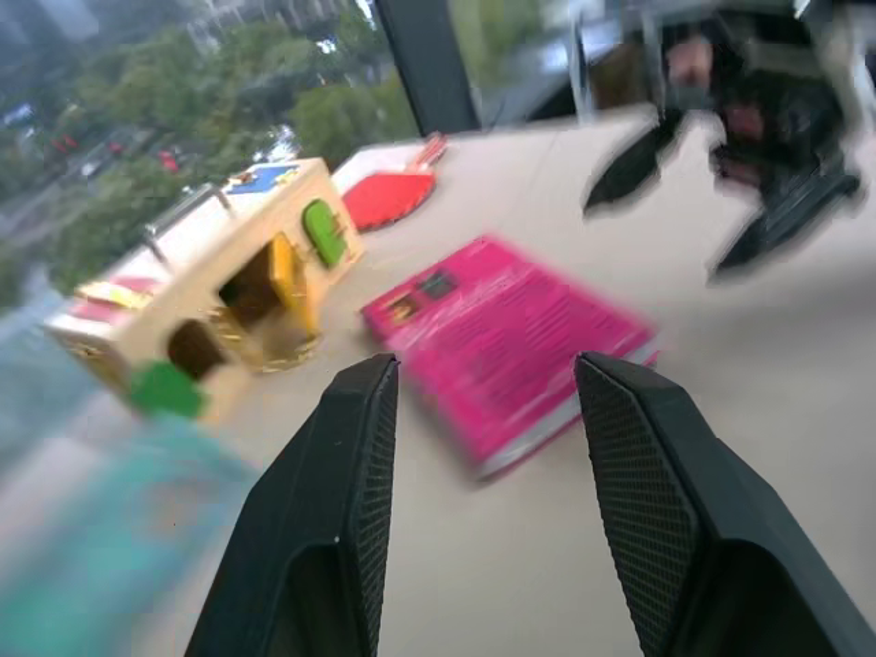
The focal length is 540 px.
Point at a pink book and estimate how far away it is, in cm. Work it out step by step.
Location: (487, 329)
Opposite edges: (425, 397), (577, 286)
Size in pixels = √((577 − 425)² + (397 − 286)²) = 188 px
True size ≈ 15.2 cm
Depth = focal length × true size / size in pixels = 540 × 15.2 / 188 = 43.7 cm
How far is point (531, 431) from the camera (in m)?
0.344
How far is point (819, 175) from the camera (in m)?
0.245
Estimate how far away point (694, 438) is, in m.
0.069
